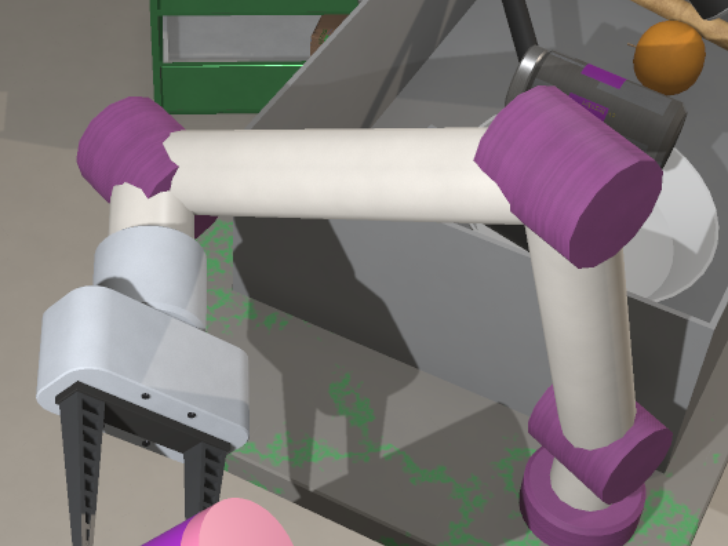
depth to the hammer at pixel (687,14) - 152 cm
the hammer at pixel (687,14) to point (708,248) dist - 31 cm
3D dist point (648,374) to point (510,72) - 51 cm
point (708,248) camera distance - 132 cm
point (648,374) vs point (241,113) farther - point (241,113)
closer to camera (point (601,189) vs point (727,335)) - point (601,189)
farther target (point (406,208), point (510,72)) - point (510,72)
